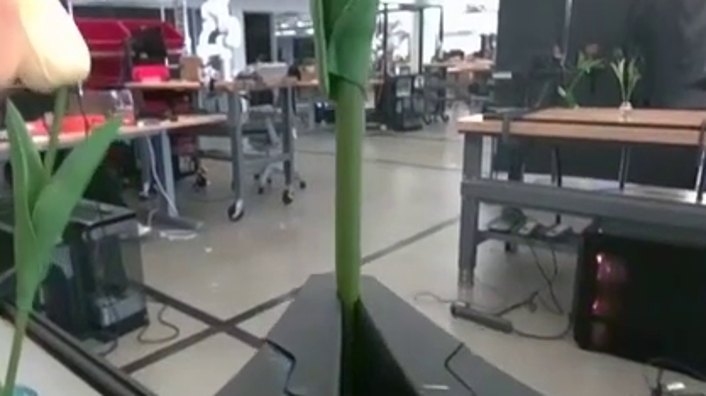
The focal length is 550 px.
Of the point at 224,190 and the point at 522,237, the one in front from the camera's view is the point at 522,237.
The point at 513,82 is at a depth of 9ft.
The photo places the point at 632,22 at a depth of 12ft.
In camera coordinates, the point at 520,149 has a depth of 9ft.
Between the point at 512,352 and the point at 295,283, the one that lies farther from the camera is the point at 295,283.
The direct distance between the point at 224,190 and the point at 295,283 works out to 6ft.
